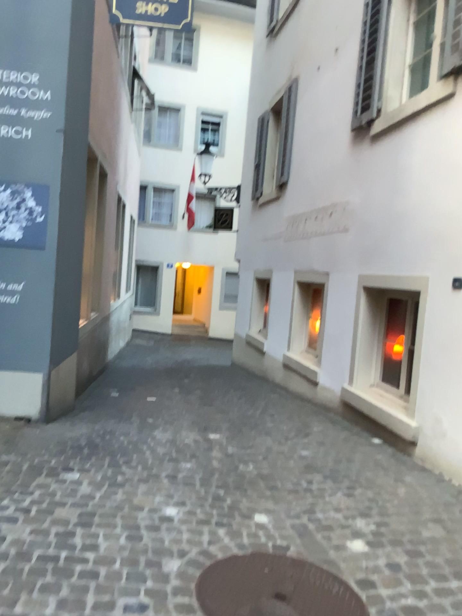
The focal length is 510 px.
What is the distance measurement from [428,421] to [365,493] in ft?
3.51

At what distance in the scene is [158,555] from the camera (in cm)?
223

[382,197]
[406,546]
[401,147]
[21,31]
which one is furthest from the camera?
[382,197]

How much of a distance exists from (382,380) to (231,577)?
127 inches

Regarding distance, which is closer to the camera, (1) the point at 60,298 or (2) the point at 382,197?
(1) the point at 60,298

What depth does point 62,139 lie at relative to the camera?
4051 mm

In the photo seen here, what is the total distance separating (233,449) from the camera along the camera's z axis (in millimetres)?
3857

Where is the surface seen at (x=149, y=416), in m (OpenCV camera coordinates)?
(-0.72, 1.02, 4.54)

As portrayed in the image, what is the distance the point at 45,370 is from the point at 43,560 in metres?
2.14

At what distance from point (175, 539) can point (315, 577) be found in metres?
0.66

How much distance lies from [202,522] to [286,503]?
60cm

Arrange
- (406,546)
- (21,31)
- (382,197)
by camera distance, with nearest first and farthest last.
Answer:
1. (406,546)
2. (21,31)
3. (382,197)

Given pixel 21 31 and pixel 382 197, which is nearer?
pixel 21 31

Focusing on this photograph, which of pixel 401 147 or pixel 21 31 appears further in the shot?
pixel 401 147

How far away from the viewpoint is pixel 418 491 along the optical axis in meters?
3.25

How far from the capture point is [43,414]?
13.3 feet

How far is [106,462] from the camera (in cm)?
323

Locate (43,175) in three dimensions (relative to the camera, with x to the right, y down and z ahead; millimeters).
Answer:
(-1477, -993, 4031)

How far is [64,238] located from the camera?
4176 mm

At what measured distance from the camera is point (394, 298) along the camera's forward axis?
4824 mm

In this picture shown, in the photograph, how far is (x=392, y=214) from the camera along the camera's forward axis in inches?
183

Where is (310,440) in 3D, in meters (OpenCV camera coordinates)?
(0.67, 1.17, 4.27)

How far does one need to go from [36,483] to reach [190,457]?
111 cm
